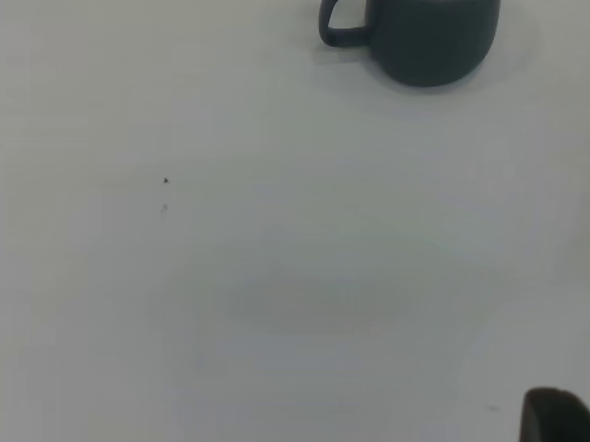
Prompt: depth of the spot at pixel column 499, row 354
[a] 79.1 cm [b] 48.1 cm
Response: b

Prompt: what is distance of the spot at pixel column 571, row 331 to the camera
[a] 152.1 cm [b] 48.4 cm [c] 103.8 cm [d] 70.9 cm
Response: b

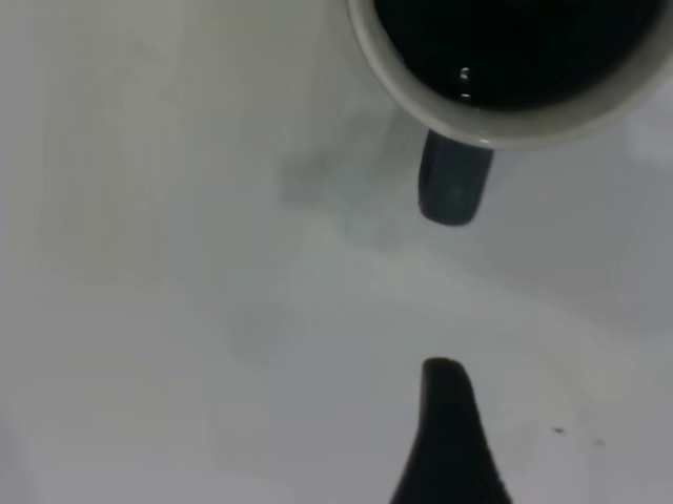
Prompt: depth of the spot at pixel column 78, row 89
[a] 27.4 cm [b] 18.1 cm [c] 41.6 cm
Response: a

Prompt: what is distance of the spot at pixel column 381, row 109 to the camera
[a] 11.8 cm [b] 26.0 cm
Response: b

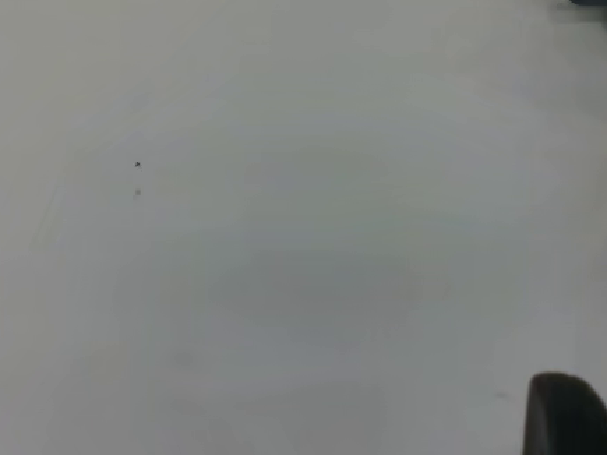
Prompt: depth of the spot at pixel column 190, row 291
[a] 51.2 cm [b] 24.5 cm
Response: a

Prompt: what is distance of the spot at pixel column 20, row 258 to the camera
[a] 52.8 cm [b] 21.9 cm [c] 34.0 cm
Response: a

